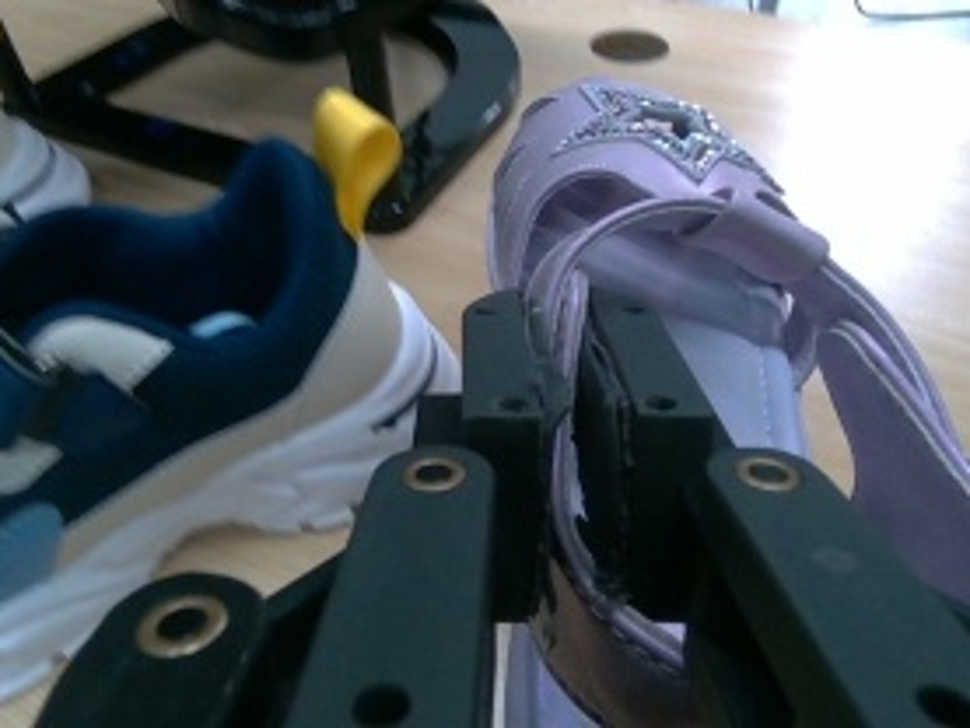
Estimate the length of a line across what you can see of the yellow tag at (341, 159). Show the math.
Real size ≈ 2.0 cm
Opposite edges: (315, 145), (383, 181)
Apparent size = √((383 - 315)² + (181 - 145)²) = 77 px
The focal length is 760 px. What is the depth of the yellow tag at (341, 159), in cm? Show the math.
Depth = focal length × real size / apparent size = 760 × 2.0 / 77 = 19.7 cm
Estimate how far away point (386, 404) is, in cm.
22.8
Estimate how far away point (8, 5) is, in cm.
56.0
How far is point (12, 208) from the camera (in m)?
0.322
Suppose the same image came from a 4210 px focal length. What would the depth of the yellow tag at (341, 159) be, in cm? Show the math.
Depth = focal length × real size / apparent size = 4210 × 2.0 / 77 = 109.4 cm
